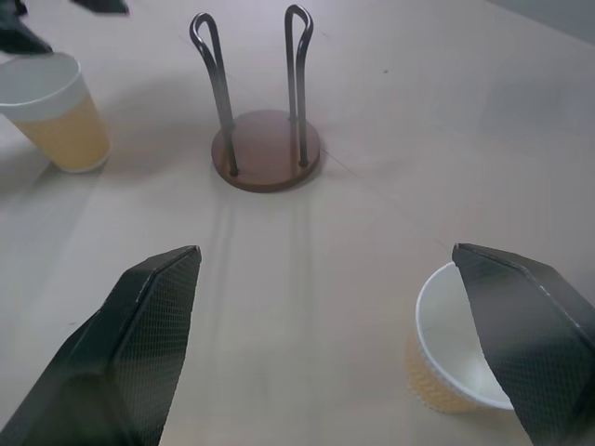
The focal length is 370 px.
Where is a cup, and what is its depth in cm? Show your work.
Position in the image: (46, 101)
Edges: (18, 127), (91, 99)
Apparent span = sqrt((91 - 18)^2 + (127 - 99)^2) = 78 px
Actual span ≈ 6.1 cm
Distance from the camera = focal length * actual span / apparent span = 370 * 6.1 / 78 = 28.9 cm
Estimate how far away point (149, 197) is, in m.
0.327
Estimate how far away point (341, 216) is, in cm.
31.3
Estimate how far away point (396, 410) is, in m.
0.227
